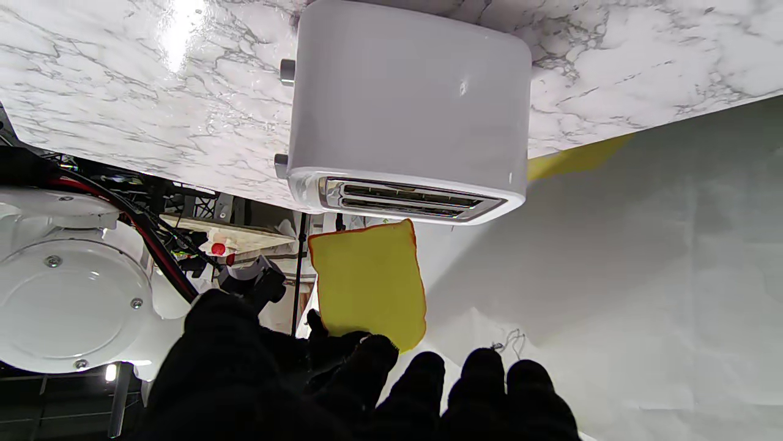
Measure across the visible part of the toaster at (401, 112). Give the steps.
Actual size ≈ 20.9 cm
Edges: (293, 101), (528, 126)
Size in the image = √((528 − 293)² + (126 − 101)²) = 236 px
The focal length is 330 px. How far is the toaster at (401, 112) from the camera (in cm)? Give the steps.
Distance = focal length × actual size ÷ size in the image = 330 × 20.9 ÷ 236 = 29.2 cm
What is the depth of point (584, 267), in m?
0.67
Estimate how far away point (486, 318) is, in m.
0.80
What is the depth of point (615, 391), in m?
0.56
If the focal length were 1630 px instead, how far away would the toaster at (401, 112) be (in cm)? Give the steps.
Distance = focal length × actual size ÷ size in the image = 1630 × 20.9 ÷ 236 = 144.4 cm
